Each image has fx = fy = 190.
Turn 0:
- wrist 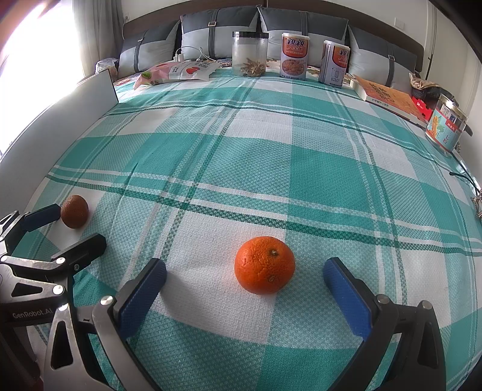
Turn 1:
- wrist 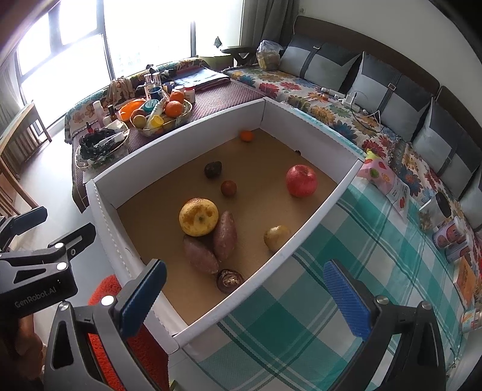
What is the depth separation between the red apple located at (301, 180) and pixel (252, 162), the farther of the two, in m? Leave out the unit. 0.079
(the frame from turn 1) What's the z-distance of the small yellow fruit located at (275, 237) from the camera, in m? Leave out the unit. 0.291
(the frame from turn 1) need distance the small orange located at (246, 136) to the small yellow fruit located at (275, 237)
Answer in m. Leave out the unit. 0.283
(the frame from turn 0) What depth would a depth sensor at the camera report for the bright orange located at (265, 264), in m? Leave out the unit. 0.086
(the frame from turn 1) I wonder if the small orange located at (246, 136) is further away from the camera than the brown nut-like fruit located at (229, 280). Yes.
